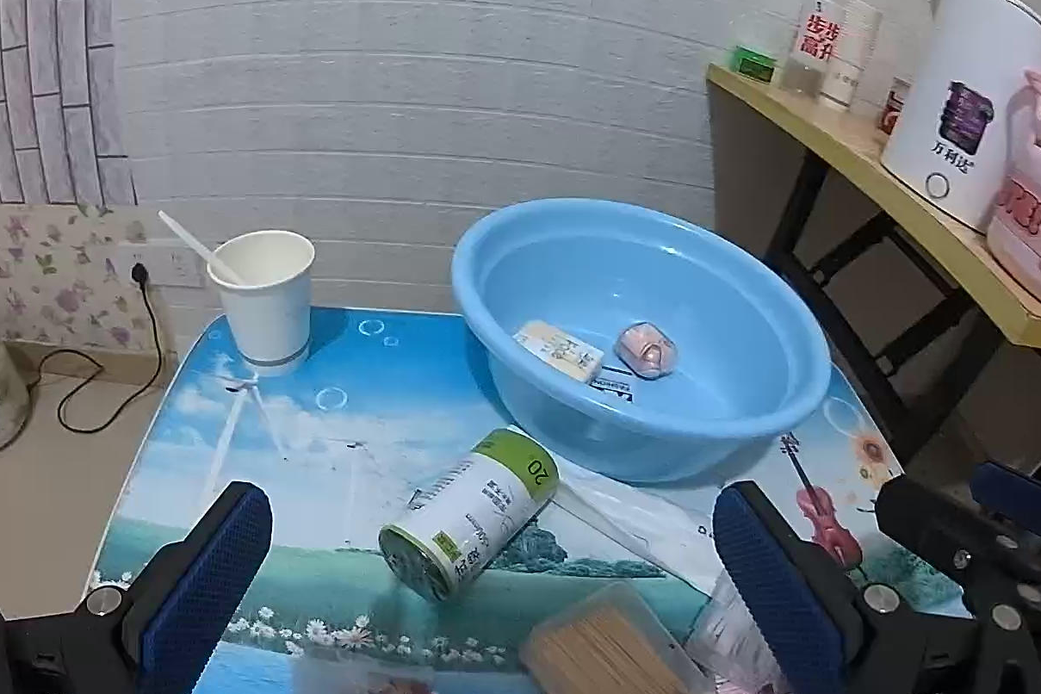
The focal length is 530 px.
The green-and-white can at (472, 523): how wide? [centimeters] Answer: That'd be about 4.8 centimeters.
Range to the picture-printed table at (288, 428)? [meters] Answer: Maybe 0.318 meters.
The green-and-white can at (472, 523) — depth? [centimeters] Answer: The green-and-white can at (472, 523) sits about 23.4 centimeters away.
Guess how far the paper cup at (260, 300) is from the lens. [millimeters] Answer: Close to 304 millimeters.
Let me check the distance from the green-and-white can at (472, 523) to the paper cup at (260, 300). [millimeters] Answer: They're about 185 millimeters apart.
